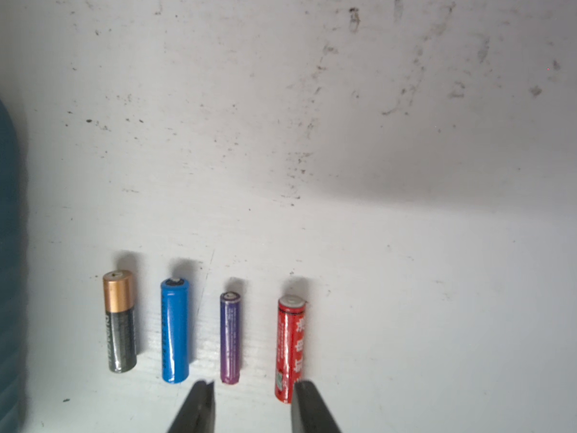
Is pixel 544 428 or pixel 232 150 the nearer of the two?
pixel 232 150

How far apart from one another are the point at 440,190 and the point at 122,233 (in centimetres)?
15.1

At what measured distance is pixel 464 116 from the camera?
0.15m

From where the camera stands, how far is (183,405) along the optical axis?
0.262 feet

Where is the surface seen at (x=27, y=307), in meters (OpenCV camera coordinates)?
(-0.144, 0.047, 0.160)

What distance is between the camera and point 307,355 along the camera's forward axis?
168mm

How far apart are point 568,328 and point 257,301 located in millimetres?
143

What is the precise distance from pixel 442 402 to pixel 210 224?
0.465 ft

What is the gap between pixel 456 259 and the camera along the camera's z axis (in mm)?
160

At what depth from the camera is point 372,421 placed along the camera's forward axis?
17.6 cm

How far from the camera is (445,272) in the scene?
16.1 centimetres

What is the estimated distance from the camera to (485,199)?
0.15 meters

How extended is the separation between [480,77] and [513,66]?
13 millimetres

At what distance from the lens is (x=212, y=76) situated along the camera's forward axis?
142 millimetres

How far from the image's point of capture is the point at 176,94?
0.14m

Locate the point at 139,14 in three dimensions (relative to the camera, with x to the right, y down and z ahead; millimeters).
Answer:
(-66, -84, 136)

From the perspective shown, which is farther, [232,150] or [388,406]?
[388,406]

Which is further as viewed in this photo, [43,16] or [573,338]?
[573,338]

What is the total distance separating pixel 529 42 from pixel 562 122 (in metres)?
0.03

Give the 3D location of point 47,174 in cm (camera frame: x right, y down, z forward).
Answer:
(-12.1, -2.0, 14.7)

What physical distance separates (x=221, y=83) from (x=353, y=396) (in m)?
0.16
